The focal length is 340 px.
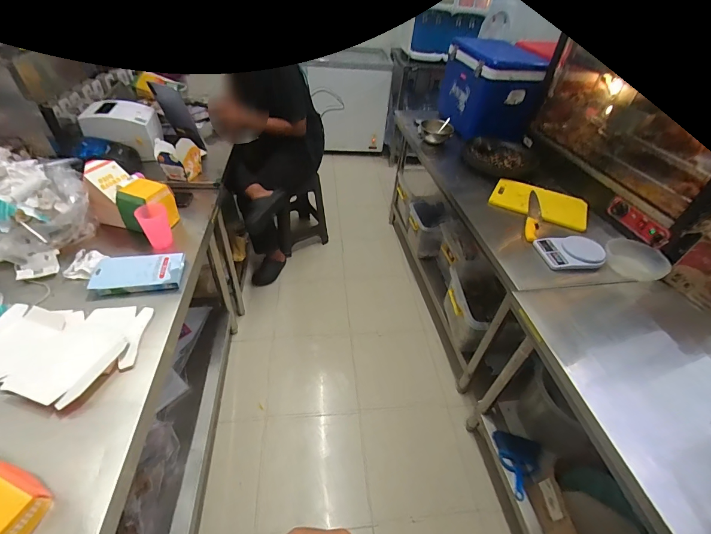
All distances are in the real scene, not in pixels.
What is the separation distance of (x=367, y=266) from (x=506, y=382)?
1.123m

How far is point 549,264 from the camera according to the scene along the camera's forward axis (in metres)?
1.066

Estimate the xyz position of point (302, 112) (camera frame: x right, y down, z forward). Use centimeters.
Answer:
(-24.4, -71.0, 155.3)

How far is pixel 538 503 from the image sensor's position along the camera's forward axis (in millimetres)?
1043

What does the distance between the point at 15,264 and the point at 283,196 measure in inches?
44.89

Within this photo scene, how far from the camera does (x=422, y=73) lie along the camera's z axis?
8.276 feet

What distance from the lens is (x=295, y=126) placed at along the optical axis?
1.604 meters

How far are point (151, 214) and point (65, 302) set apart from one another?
0.297 meters

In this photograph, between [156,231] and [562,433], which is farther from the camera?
[562,433]

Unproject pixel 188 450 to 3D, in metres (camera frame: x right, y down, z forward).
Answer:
(-0.570, 0.625, 1.149)

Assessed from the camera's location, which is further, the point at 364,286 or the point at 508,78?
the point at 364,286

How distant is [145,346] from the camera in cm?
74.7

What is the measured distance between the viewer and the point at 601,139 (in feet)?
4.231

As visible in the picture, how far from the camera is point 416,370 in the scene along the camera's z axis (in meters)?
1.620

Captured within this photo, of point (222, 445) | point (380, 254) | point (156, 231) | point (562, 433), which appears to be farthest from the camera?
point (380, 254)

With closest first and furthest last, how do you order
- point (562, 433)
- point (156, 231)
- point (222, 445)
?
point (156, 231)
point (562, 433)
point (222, 445)

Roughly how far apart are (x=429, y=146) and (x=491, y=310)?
33.68 inches

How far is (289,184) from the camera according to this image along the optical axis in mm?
1794

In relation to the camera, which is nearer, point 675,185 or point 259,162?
point 675,185

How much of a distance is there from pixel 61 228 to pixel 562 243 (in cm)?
146.3

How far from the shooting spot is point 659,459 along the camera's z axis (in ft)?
2.191

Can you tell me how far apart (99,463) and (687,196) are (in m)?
1.600

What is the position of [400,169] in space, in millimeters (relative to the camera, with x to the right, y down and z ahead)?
(282, -607, 2103)
